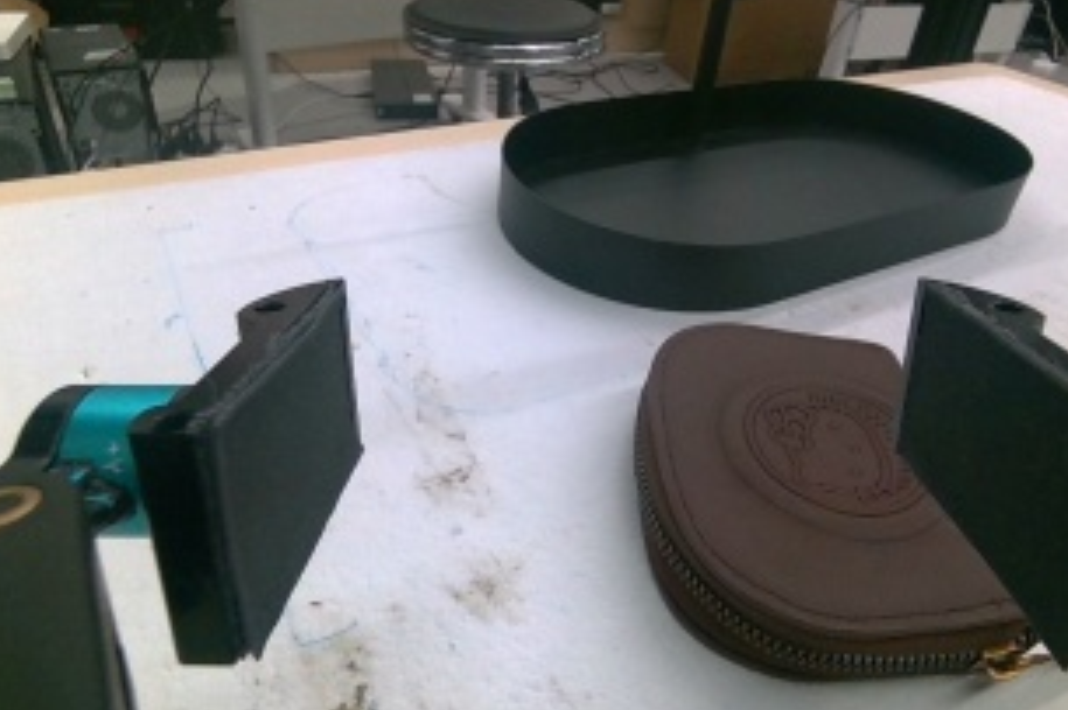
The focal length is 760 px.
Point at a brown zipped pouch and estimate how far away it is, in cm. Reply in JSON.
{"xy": [800, 494], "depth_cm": 18.4}
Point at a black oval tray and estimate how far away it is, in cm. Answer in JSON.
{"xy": [765, 222], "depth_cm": 36.9}
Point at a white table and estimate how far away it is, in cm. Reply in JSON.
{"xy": [33, 299], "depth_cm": 27.1}
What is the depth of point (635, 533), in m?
0.206
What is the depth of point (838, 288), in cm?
32.2
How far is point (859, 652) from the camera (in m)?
0.161
